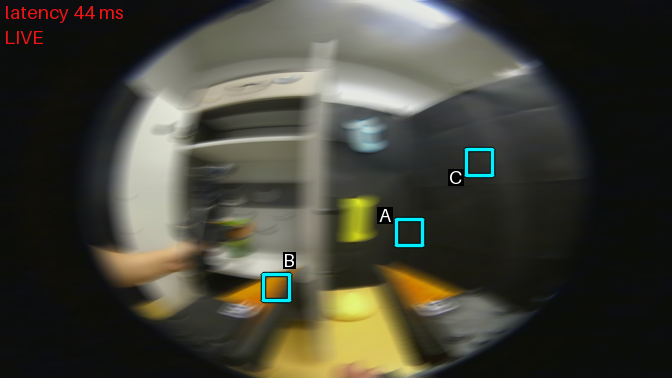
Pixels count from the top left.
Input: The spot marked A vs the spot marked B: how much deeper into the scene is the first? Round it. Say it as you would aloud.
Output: thirty-seven inches
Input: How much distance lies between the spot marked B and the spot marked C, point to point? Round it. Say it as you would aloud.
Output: thirty-eight inches
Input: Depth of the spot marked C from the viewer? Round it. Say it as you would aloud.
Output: twenty-four inches
